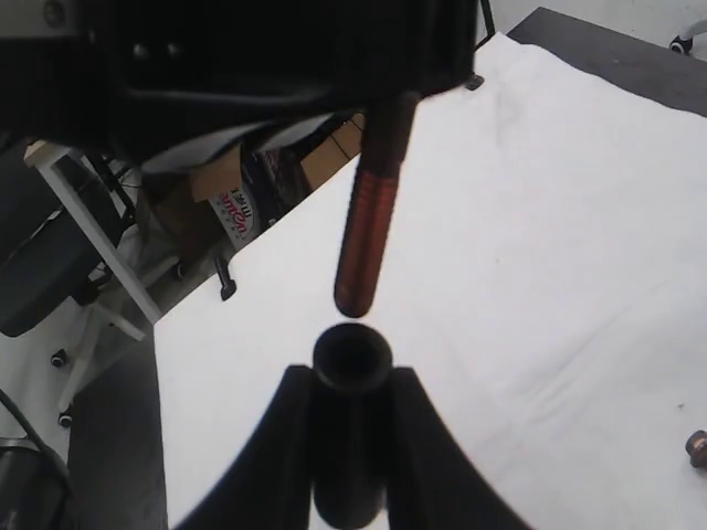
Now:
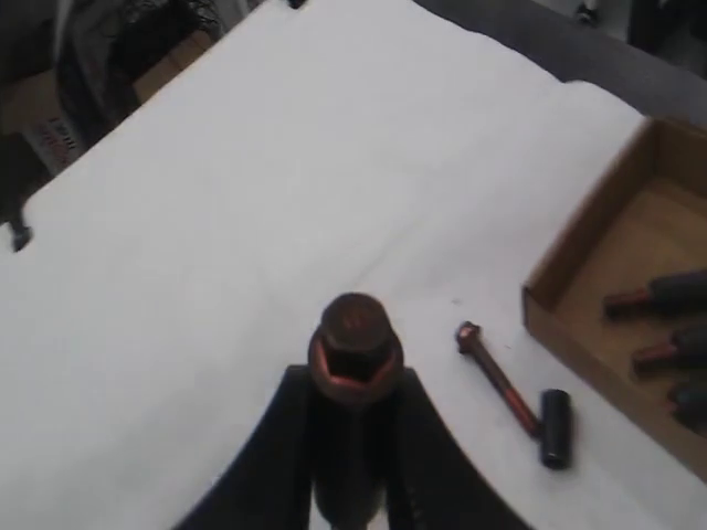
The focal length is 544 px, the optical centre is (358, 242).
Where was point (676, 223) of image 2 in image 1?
out of view
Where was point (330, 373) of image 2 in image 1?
on the gripper
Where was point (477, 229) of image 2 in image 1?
out of view
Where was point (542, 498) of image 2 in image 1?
out of view
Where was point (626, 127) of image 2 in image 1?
out of view
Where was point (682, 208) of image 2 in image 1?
out of view
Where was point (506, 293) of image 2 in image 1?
out of view
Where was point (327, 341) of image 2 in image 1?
on the gripper
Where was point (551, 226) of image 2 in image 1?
out of view
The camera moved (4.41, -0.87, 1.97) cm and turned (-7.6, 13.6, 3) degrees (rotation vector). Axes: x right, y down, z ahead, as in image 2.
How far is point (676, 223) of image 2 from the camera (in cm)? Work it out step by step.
In image 1: out of view, so can't triangulate
Depth ≈ 35.7 cm
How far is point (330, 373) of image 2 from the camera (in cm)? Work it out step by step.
In image 1: it moves with the camera, so can't triangulate
Depth ≈ 9.7 cm
